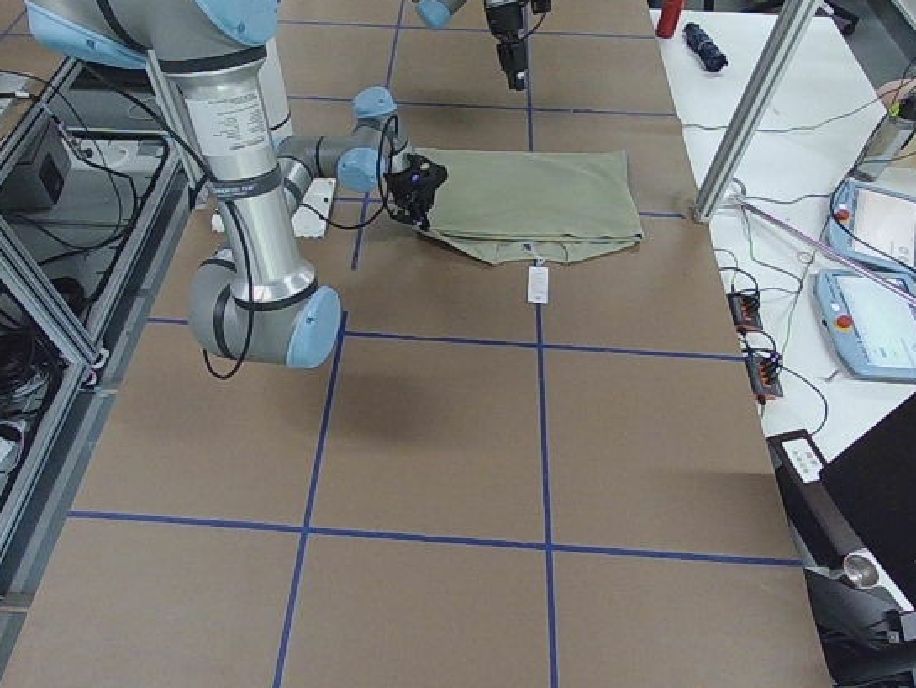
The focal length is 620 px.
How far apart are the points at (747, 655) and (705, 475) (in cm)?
28.5
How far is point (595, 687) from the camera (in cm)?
88.9
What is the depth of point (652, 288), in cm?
132.1
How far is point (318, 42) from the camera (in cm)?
188.2
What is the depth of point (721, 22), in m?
2.16
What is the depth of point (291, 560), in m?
0.99
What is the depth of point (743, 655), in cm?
91.1
